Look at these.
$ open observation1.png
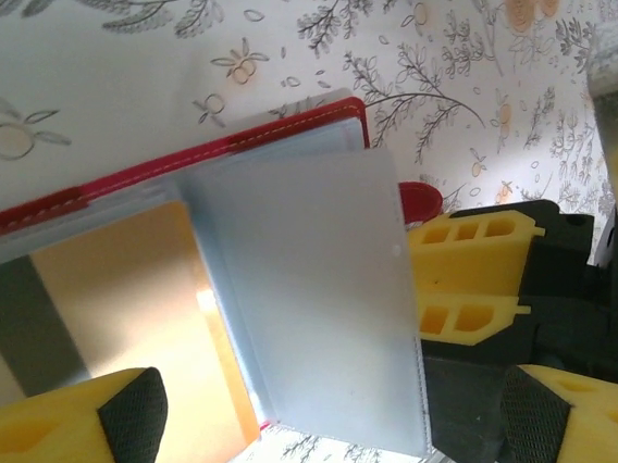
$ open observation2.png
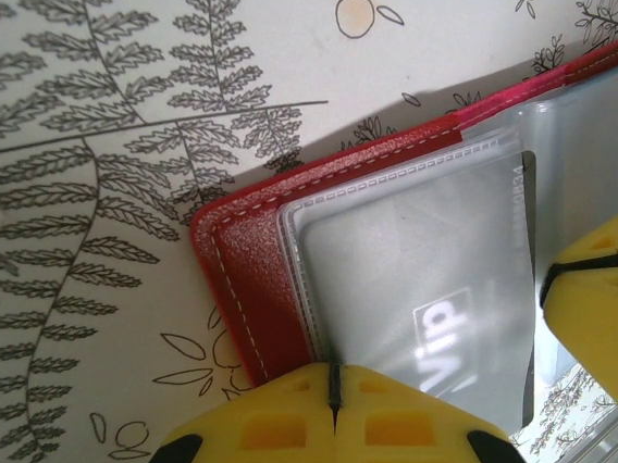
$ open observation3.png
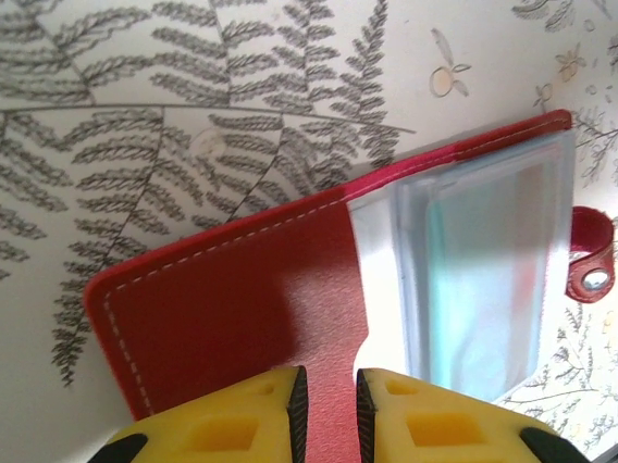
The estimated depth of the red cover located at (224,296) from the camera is 0.089 metres.
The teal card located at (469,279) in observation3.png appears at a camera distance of 0.124 metres.
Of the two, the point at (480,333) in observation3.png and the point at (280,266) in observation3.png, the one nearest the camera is the point at (280,266) in observation3.png.
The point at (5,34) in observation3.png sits 0.067 metres from the camera.
